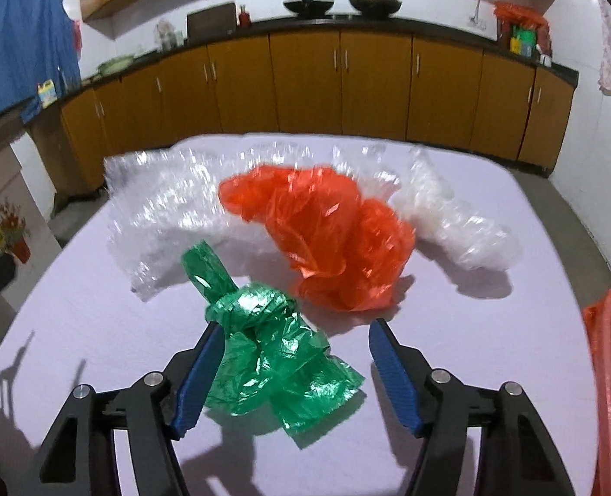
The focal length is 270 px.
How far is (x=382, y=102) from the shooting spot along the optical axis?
1267 millimetres

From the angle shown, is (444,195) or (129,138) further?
(129,138)

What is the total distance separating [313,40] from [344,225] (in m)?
1.43

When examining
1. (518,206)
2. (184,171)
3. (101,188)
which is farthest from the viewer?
(101,188)

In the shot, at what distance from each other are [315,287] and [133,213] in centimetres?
13.6

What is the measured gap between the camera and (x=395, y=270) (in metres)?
0.14

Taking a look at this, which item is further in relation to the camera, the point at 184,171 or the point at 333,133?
the point at 333,133

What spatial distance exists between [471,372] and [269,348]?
119 millimetres

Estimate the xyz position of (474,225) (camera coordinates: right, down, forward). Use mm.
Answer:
(118, -16, 160)

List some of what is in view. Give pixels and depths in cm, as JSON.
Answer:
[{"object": "crumpled green plastic bag", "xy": [272, 352], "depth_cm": 10.9}, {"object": "crumpled orange plastic bag", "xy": [333, 239], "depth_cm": 12.5}]

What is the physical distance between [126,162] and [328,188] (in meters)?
0.15

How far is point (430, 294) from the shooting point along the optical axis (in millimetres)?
167

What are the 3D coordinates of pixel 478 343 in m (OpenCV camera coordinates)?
(0.110, 0.060, 0.136)

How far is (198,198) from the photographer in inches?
6.44

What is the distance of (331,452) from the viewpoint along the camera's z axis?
103 mm

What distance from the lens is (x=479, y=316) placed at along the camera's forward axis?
0.15 m

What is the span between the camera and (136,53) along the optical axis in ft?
4.92

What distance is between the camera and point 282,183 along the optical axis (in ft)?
0.42
